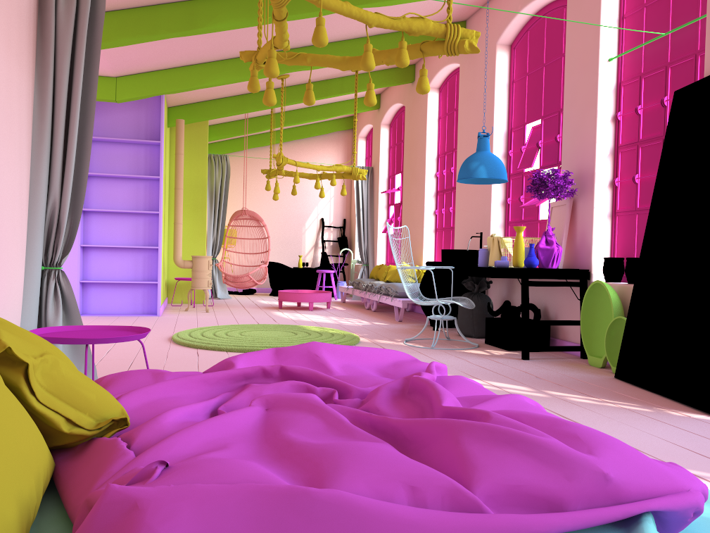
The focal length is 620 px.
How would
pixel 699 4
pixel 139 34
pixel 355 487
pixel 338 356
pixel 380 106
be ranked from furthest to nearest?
pixel 380 106, pixel 139 34, pixel 699 4, pixel 338 356, pixel 355 487

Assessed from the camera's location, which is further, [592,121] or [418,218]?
[418,218]

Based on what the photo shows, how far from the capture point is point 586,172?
5823mm

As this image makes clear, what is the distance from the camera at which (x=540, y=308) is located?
653cm

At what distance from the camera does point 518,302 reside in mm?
6971

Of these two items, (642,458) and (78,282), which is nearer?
(642,458)

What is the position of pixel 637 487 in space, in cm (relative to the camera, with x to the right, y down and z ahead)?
(72, 56, 159)

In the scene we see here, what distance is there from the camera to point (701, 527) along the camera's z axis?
81.7 inches

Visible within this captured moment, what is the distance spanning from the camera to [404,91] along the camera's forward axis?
1103 centimetres

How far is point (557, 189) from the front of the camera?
580 centimetres

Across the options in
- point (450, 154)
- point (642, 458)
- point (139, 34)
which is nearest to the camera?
point (642, 458)

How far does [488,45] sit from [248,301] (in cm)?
623

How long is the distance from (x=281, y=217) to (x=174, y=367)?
31.8ft

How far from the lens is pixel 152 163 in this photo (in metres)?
8.55

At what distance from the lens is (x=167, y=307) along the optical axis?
9.81 meters

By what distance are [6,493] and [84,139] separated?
10.6 ft

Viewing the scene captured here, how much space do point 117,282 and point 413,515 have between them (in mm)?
7709

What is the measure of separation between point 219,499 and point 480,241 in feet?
20.9

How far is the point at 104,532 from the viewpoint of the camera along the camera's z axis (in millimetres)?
1134

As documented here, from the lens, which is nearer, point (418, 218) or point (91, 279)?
point (91, 279)

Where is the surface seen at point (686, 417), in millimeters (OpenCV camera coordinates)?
(1906, 870, 3585)

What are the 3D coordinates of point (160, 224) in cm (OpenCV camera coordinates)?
(-260, -57, 837)

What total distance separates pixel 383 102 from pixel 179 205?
4998 mm
